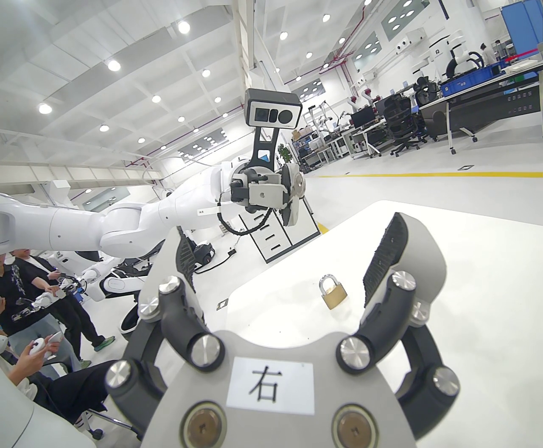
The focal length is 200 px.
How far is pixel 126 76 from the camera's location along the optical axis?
3572mm

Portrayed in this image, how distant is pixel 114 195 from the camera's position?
19.251ft

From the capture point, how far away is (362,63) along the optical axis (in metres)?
6.008

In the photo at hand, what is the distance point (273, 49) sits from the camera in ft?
16.264

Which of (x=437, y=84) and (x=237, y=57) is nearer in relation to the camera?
(x=437, y=84)

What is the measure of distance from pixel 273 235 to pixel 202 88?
4796 mm

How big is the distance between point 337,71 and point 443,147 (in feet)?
15.798

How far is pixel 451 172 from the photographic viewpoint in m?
2.245

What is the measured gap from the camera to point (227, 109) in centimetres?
631.7

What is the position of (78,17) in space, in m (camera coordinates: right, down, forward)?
(-2.573, -2.596, 2.235)

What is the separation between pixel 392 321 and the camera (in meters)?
0.063

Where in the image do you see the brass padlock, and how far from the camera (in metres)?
(333, 293), 0.380 metres

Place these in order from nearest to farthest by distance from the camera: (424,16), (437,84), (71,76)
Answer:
(71,76), (437,84), (424,16)

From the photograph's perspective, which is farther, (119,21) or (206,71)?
(206,71)

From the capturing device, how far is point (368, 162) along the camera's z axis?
15.331 ft

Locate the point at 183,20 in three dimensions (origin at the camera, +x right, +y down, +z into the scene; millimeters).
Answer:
(-1501, -3234, 3118)

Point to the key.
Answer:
(299,185)

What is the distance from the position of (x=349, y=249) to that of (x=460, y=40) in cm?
417.2

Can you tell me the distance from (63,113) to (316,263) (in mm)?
5300
